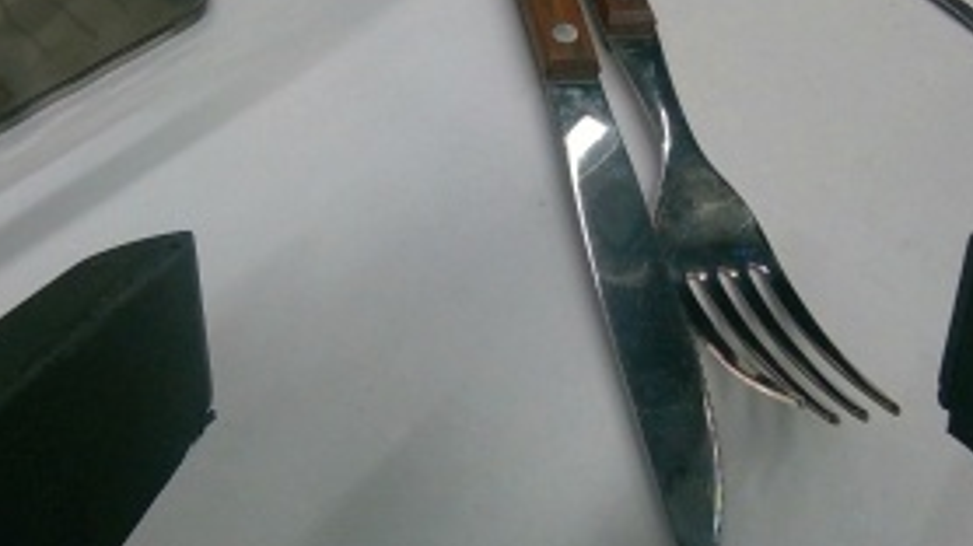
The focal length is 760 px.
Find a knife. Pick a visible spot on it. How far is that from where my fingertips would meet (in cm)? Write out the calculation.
Where the fingertips would meet: pixel (568, 256), depth ~ 11.4 cm
Knife: pixel (656, 348), depth ~ 13.7 cm
Ahead = object depth - fingertip depth = 13.7 - 11.4 = 2.3 cm
Right of the fingertips ~ 1.8 cm
Down from the fingertips ~ 1.8 cm
Distance = sqrt(ahead**2 + right**2 + down**2) = sqrt(2.3**2 + 1.8**2 + 1.8**2) = 3.4 cm
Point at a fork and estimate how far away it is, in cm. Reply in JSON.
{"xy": [757, 330], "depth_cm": 14.1}
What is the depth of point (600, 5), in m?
0.186
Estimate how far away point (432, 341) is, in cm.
14.1
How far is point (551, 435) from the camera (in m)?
0.132
